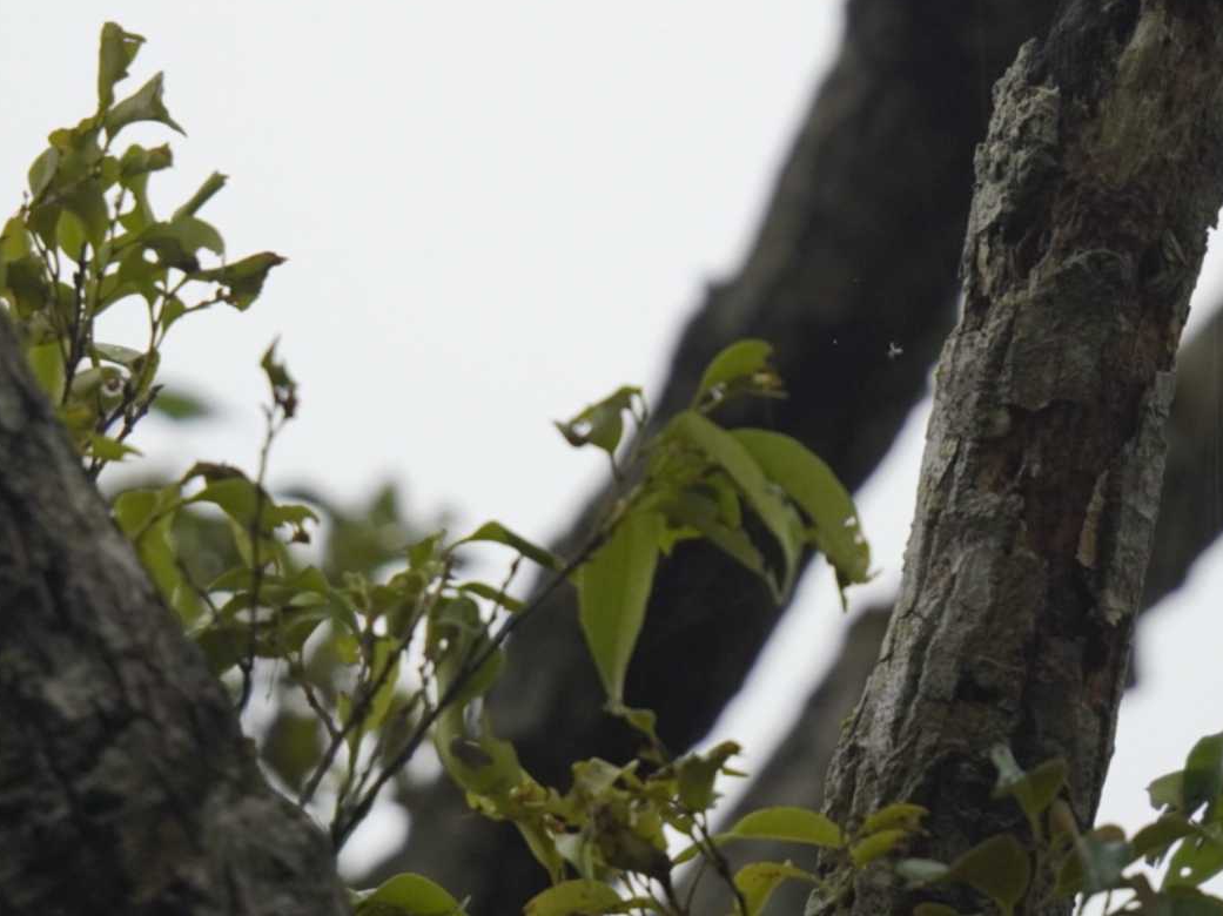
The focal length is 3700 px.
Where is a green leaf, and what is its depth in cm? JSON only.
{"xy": [618, 594], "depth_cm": 91.0}
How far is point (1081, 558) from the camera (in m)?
0.96
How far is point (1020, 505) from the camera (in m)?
0.97
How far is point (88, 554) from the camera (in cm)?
81.7
